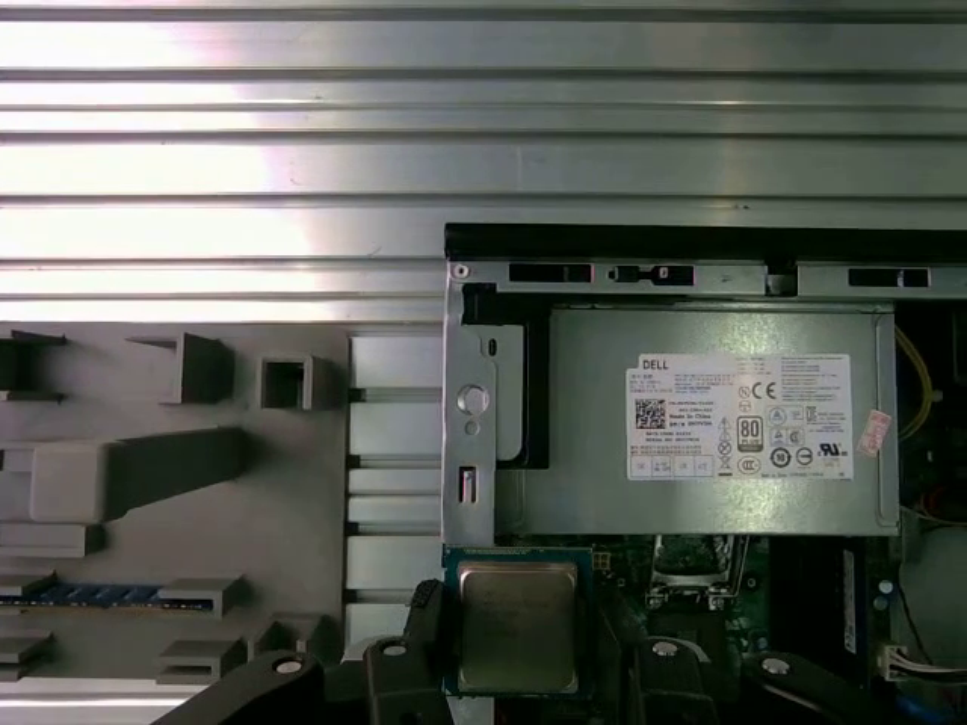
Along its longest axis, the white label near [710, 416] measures 7.7 cm.
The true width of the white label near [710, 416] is 4.0 cm.
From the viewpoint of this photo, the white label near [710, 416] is 20.2 cm away.
